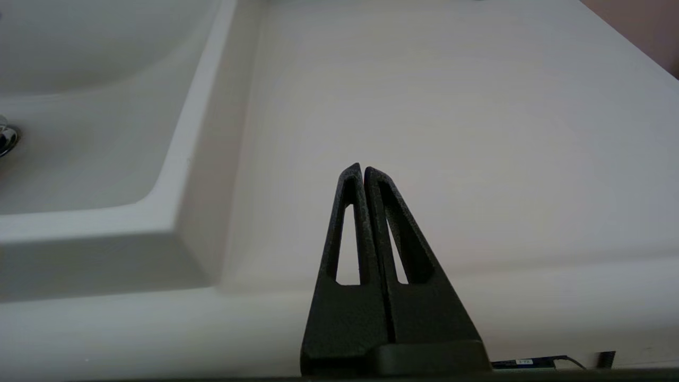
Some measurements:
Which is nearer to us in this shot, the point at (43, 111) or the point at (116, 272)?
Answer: point at (116, 272)
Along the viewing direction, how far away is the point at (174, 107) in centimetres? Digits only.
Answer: 35
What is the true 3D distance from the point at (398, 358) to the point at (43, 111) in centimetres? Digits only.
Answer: 50
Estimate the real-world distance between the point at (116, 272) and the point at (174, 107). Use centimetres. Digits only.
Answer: 22
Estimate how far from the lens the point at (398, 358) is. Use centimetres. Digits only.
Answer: 6
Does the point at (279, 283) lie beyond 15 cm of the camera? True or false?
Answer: True
